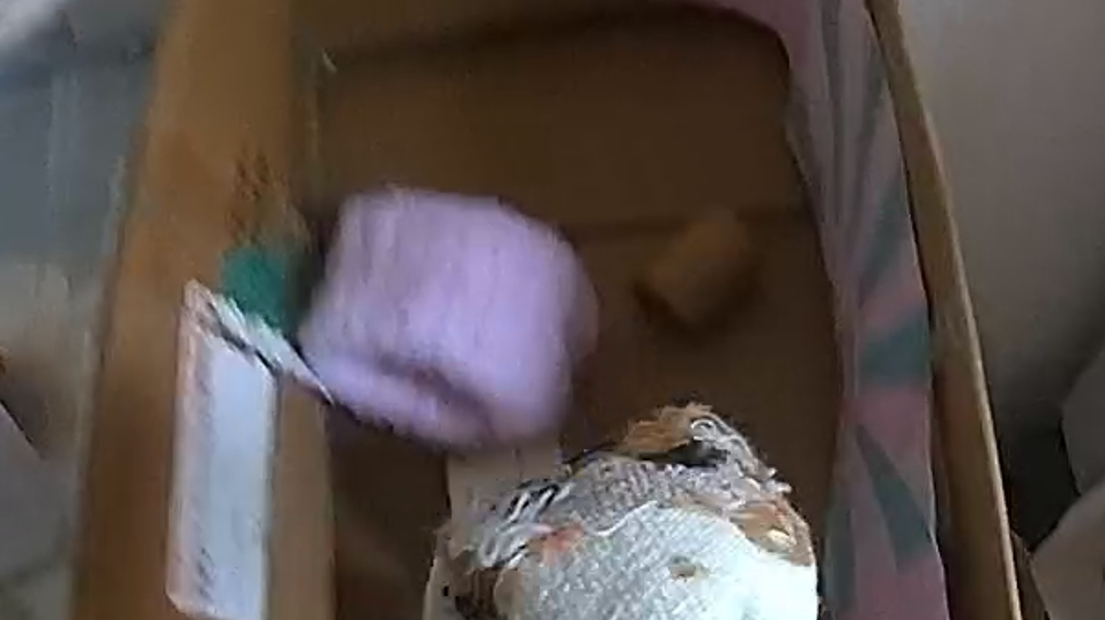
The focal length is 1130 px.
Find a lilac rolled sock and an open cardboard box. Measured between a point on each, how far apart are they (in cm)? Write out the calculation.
Lilac rolled sock: pixel (454, 323), depth ≈ 26.4 cm
Open cardboard box: pixel (175, 158), depth ≈ 24.2 cm
Difference across the image ≈ 7.4 cm
Depth difference = 26.4 - 24.2 = 2.2 cm
Straight-line distance = √(difference across the image² + depth difference²) = √(7.4² + 2.2²) = 7.7 cm
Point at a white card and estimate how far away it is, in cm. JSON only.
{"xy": [224, 488], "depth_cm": 24.1}
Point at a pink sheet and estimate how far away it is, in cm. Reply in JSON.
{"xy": [872, 305], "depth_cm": 24.0}
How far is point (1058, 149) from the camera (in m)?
0.485
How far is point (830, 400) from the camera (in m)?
0.287
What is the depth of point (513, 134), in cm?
33.0
